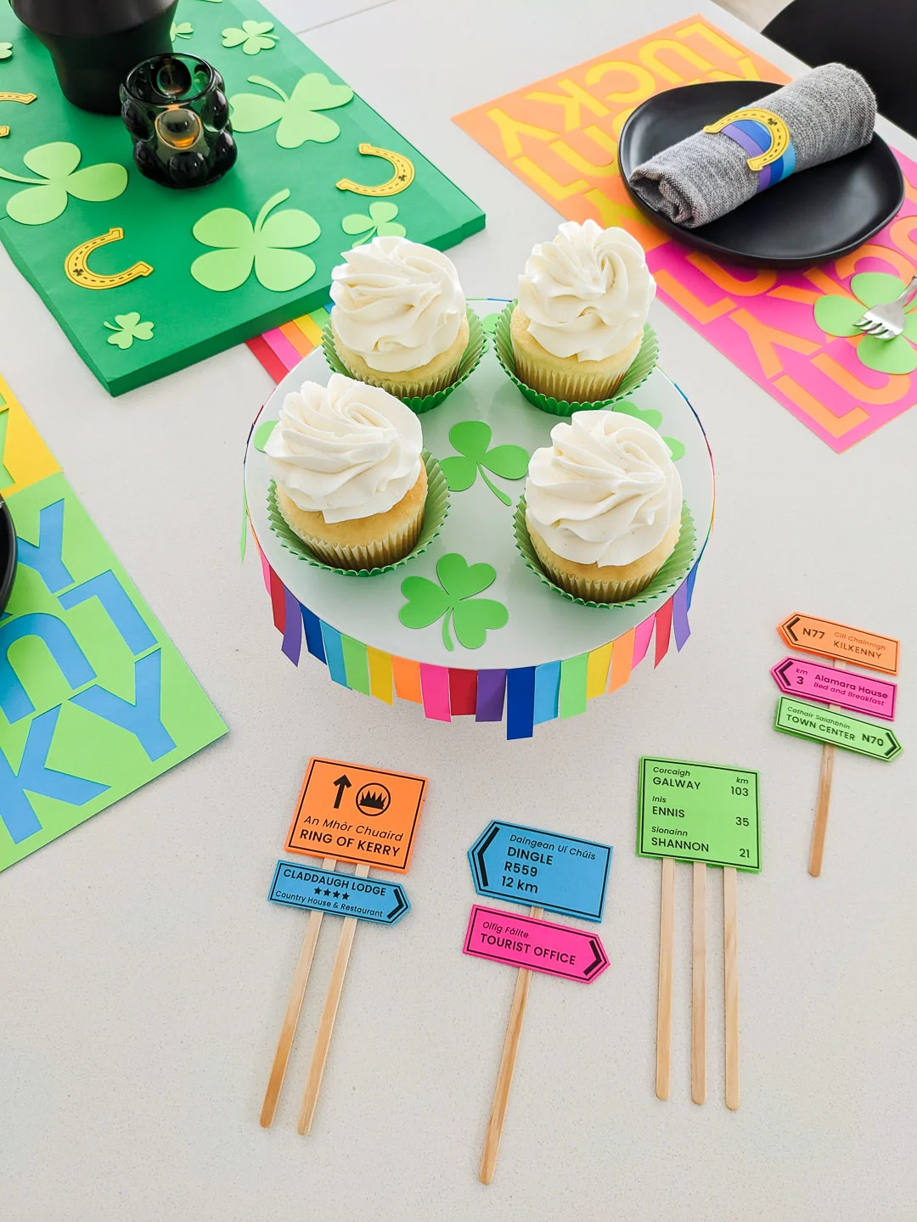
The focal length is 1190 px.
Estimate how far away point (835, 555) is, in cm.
64.5
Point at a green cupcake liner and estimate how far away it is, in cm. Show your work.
Location: (422, 544)
Edges: (283, 544), (447, 507)
Size in the image = √((447 − 283)² + (544 − 507)²) = 168 px
Physical size ≈ 7.6 cm
Depth = focal length × physical size / size in the image = 1190 × 7.6 / 168 = 53.8 cm
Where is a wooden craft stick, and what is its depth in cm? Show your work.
Location: (329, 1016)
Edges: (302, 1133), (363, 864)
Size in the image = √((363 − 302)² + (1133 − 864)²) = 276 px
Physical size ≈ 11.8 cm
Depth = focal length × physical size / size in the image = 1190 × 11.8 / 276 = 50.9 cm
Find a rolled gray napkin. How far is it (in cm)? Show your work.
Location: (752, 135)
Edges: (647, 203), (872, 93)
Size in the image = √((872 − 647)² + (203 − 93)²) = 250 px
Physical size ≈ 15.7 cm
Depth = focal length × physical size / size in the image = 1190 × 15.7 / 250 = 74.7 cm
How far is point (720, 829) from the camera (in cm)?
55.5
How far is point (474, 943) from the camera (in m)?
0.53
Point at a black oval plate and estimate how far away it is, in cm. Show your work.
Location: (781, 208)
Edges: (622, 130), (880, 227)
Size in the image = √((880 − 622)² + (227 − 130)²) = 276 px
Physical size ≈ 17.7 cm
Depth = focal length × physical size / size in the image = 1190 × 17.7 / 276 = 76.3 cm
